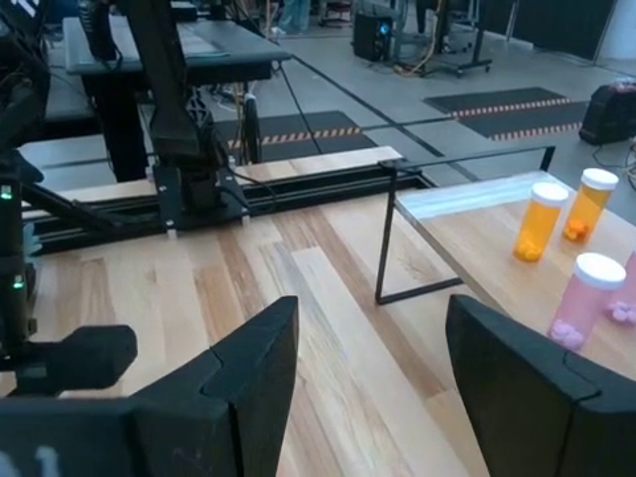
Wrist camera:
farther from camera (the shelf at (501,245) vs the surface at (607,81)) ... the surface at (607,81)
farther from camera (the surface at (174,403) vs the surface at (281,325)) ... the surface at (281,325)
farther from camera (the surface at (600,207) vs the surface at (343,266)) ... the surface at (343,266)
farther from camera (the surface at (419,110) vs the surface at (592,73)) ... the surface at (592,73)
